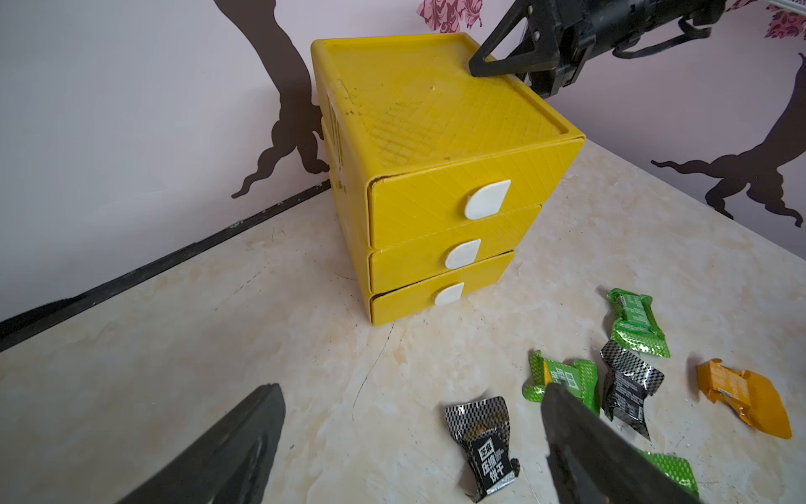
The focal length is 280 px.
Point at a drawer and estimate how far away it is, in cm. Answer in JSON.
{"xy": [393, 305], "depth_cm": 31.7}
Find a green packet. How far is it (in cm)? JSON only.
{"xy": [636, 331], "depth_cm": 36.8}
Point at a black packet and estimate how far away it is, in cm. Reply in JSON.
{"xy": [634, 380], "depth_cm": 32.5}
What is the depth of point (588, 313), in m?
0.39
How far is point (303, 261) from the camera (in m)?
0.39
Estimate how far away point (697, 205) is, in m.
0.56
